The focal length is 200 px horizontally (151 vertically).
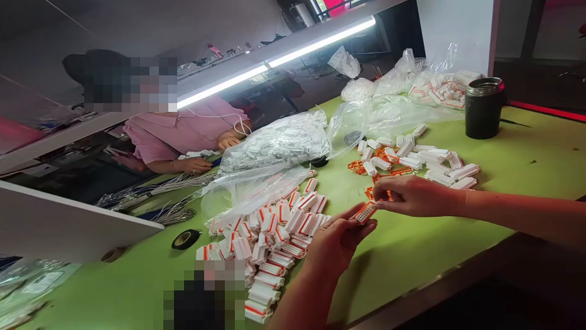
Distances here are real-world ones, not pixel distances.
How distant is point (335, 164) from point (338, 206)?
16.5 cm

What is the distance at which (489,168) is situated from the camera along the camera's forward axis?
0.978ft

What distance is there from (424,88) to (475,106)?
0.717 feet

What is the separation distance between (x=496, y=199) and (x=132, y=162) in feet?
9.818

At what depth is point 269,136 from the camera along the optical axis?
0.643 m

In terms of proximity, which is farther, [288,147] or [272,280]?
[288,147]

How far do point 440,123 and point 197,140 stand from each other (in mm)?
1032

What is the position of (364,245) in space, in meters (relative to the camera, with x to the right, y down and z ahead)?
(0.115, 0.177, 0.327)

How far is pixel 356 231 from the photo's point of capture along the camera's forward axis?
333 millimetres

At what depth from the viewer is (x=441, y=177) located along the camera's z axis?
0.327 metres

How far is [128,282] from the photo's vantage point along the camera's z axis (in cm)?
66.5

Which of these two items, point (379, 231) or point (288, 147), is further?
point (288, 147)

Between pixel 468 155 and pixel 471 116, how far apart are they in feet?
0.355

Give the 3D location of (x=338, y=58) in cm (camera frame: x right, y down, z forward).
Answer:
(16.2, -52.5, 72.6)

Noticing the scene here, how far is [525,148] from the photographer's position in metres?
0.277

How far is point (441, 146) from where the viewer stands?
39.6 centimetres

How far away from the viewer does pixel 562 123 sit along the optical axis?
263mm

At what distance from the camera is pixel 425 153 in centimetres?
36.3

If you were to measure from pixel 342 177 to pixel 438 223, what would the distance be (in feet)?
0.846

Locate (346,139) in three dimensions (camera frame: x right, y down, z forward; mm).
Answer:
(152, -97, 574)

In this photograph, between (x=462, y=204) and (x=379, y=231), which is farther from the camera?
(x=379, y=231)
